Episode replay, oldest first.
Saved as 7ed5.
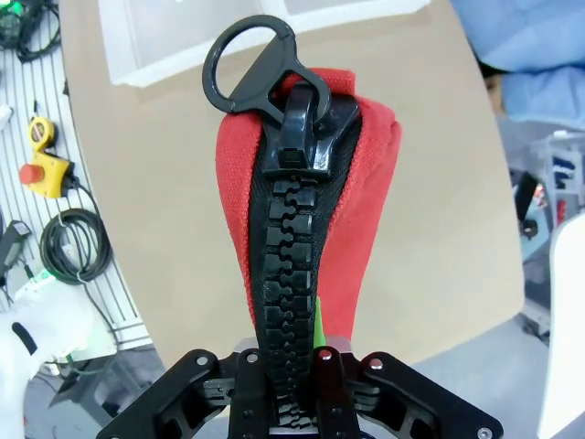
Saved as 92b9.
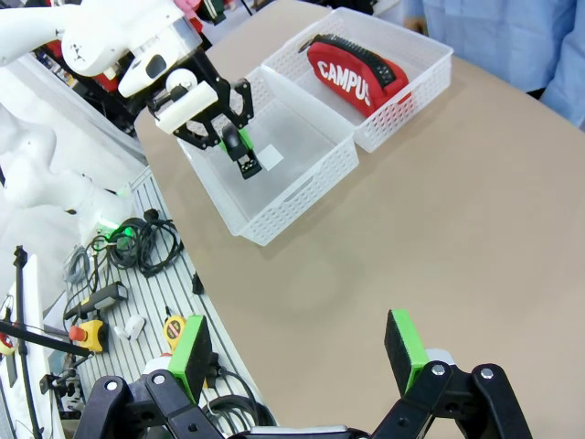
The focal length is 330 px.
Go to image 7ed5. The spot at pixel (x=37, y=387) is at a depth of 128 cm.
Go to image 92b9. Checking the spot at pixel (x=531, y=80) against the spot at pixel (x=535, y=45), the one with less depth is the spot at pixel (x=535, y=45).
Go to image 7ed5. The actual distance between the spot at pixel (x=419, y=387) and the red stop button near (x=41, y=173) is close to 65 cm.
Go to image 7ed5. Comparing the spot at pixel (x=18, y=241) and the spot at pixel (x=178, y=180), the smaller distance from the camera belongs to the spot at pixel (x=178, y=180).
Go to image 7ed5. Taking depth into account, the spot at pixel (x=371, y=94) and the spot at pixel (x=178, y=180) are 28 cm apart.
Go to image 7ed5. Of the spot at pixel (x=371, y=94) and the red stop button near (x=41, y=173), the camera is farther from the red stop button near (x=41, y=173).
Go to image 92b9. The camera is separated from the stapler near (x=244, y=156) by 49 cm.
